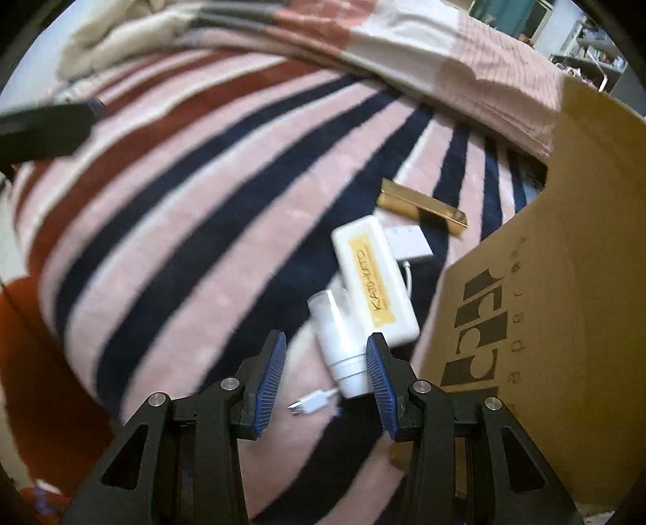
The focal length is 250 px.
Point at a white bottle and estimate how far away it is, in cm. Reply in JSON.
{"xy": [343, 347], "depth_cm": 12.8}
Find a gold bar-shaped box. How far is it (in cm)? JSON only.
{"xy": [422, 206], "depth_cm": 19.5}
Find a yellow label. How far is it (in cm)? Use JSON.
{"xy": [374, 283], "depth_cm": 14.5}
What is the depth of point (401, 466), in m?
0.113
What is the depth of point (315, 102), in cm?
26.1
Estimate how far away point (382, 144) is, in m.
0.246
